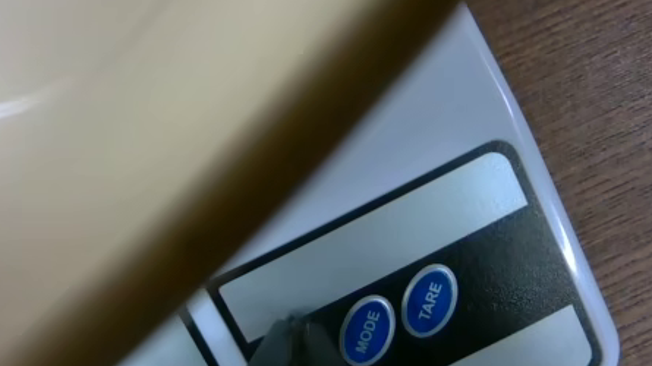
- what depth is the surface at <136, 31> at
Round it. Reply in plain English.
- Relative to the camera, the surface at <136, 31> sits at a depth of 9 cm.
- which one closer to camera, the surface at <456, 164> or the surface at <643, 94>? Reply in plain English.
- For the surface at <456, 164> versus the surface at <643, 94>, closer to the camera is the surface at <456, 164>.
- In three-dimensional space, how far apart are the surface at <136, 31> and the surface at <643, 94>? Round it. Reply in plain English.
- The segment joining the surface at <136, 31> and the surface at <643, 94> has a length of 12 cm.
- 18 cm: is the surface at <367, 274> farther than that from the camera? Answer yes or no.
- No
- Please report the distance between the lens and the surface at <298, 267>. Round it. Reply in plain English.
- From where the picture was taken, the surface at <298, 267> is about 10 cm away.
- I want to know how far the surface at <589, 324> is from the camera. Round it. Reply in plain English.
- In camera coordinates, the surface at <589, 324> has a depth of 10 cm.
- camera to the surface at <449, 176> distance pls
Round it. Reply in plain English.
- The image puts the surface at <449, 176> at a depth of 10 cm.
